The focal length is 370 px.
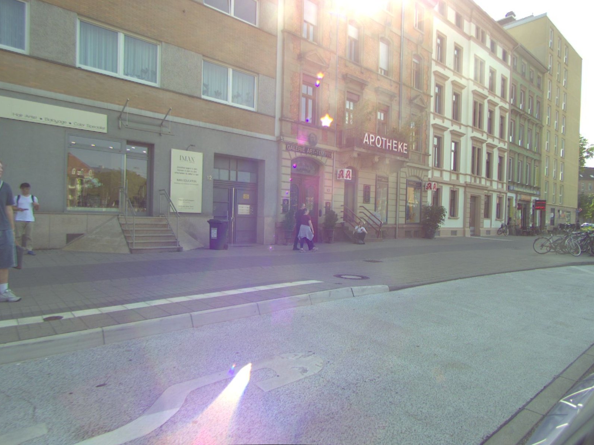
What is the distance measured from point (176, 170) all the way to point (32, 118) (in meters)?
4.50

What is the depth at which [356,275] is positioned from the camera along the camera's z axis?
810cm

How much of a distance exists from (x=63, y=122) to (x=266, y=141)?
7.69 m

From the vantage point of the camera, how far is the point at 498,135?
32.5 meters

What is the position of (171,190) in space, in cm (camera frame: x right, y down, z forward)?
(-451, -113, 1298)

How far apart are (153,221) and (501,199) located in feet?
105

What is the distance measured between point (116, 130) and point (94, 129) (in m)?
0.65

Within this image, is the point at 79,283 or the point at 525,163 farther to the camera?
the point at 525,163

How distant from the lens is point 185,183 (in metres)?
13.3

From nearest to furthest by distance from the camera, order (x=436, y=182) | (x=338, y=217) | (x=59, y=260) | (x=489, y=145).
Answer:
(x=59, y=260), (x=338, y=217), (x=436, y=182), (x=489, y=145)

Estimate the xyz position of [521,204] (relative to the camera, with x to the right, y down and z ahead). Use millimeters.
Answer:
(21394, -1643, 36608)

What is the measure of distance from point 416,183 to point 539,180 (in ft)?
80.8

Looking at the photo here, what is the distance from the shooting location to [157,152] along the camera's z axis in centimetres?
1266

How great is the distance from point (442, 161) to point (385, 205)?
23.9ft

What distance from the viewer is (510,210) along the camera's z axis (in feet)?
113

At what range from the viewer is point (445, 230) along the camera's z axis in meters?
26.6

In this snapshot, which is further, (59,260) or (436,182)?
(436,182)

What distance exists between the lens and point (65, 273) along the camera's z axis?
23.0 ft

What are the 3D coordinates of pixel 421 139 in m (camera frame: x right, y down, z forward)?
(8.24, -5.34, 25.02)

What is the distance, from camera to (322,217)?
59.7 feet

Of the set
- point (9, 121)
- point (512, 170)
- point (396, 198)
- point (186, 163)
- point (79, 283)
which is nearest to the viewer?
point (79, 283)

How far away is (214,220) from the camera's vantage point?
12.8m

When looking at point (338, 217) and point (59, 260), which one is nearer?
point (59, 260)
